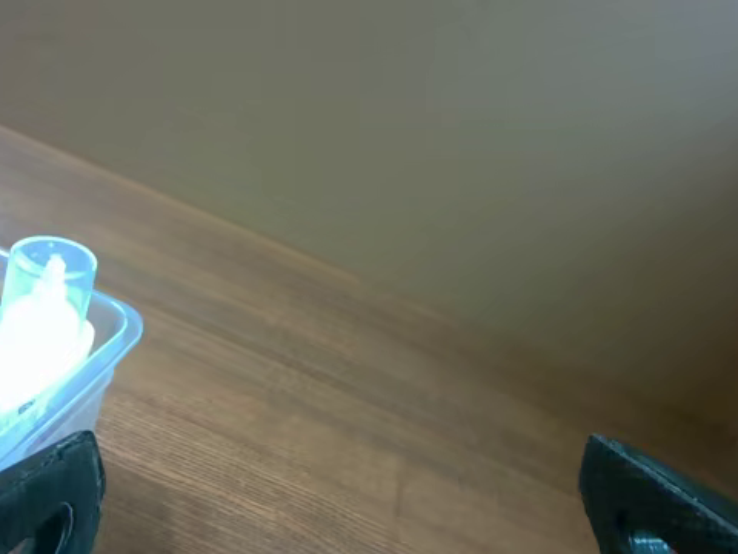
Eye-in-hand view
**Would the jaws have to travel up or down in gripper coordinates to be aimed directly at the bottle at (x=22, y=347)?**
down

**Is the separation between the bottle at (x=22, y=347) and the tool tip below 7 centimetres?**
nope

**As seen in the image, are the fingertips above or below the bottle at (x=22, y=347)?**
below

